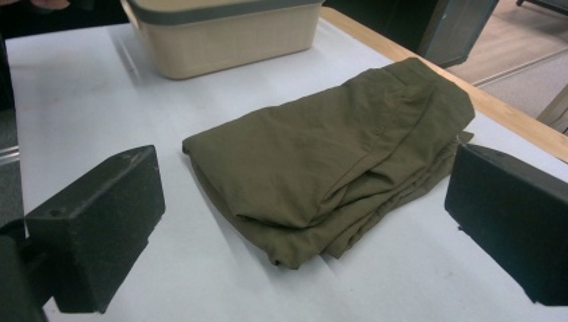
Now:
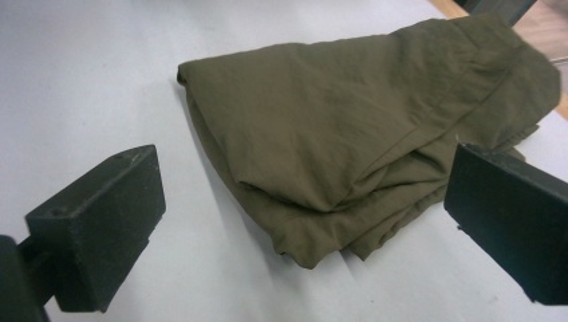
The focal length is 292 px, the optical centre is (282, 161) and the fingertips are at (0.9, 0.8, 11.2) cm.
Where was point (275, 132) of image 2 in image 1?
[258, 176]
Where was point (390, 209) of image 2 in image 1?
[352, 218]
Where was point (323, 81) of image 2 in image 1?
[292, 132]
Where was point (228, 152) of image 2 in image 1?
[226, 196]
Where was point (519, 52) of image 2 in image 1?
[434, 84]
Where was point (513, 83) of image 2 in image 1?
[435, 107]
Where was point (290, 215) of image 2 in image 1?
[277, 234]
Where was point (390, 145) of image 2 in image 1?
[345, 171]
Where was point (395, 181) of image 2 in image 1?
[355, 197]
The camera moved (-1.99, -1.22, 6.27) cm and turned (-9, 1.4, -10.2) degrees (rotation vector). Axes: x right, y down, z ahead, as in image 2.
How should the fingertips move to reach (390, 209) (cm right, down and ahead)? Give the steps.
Same point in image 1: (352, 218)
Lens distortion: small
Without the rotation = (352, 218) rotated by (9, -1.4, 10.2) degrees = (336, 182)
Parallax in x = 336 − 390 = -54 px
Pixels from centre = 336 − 282 = 54 px
Depth = (focal length × move right − pixels from centre × move ahead) / parallax = (292 × (-1.99) − 54 × 6.27) / (-54) = (-581.08 − 338.58) / (-54) = -919.66 / (-54) = 17.0 cm
Right of the camera = (x − centre x) × depth / focal length = (390 − 282) × 17.0 / 292 = 6.3 cm
Down from the camera = (y − centre y) × depth / focal length = (209 − 161) × 17.0 / 292 = 2.8 cm
Offset = (right, down, depth) − fingertips = (6.3, 2.8, 17.0) − (0.9, 0.8, 11.2) = (5.4, 2.0, 5.8) cm
Between the fingers? no
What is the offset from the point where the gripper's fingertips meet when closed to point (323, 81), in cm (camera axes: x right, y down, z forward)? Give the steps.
Same point in image 1: (292, 132)
Lens distortion: small
Without the rotation = (292, 132) rotated by (9, -1.4, 10.2) degrees = (294, 87)
Parallax in x = 294 − 323 = -29 px
Pixels from centre = 294 − 282 = 12 px
Depth = (focal length × move right − pixels from centre × move ahead) / parallax = (292 × (-1.99) − 12 × 6.27) / (-29) = (-581.08 − 75.24) / (-29) = -656.32 / (-29) = 22.6 cm
Right of the camera = (x − centre x) × depth / focal length = (323 − 282) × 22.6 / 292 = 3.2 cm
Down from the camera = (y − centre y) × depth / focal length = (81 − 161) × 22.6 / 292 = -6.2 cm
Offset = (right, down, depth) − fingertips = (3.2, -6.2, 22.6) − (0.9, 0.8, 11.2) = (2.3, -7.0, 11.4) cm
Between the fingers? no
